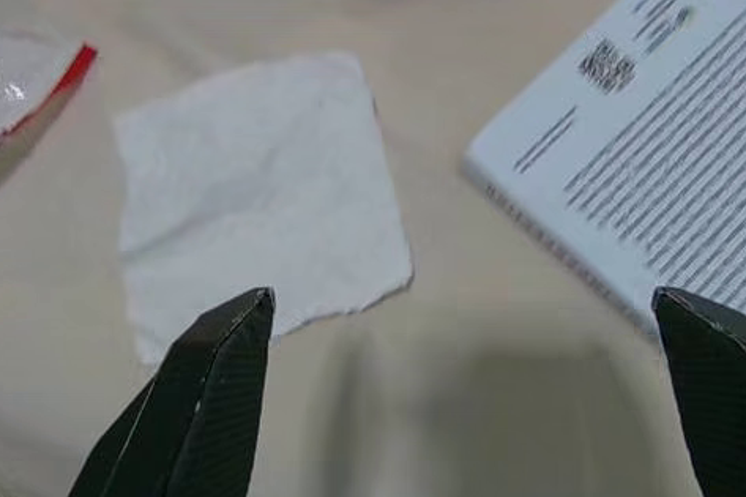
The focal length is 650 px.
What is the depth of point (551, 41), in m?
0.241
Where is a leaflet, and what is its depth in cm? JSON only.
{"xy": [738, 123], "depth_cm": 21.2}
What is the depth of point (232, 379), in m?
0.089
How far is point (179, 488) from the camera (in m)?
0.069
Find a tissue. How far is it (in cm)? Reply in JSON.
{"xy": [257, 194], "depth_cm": 22.8}
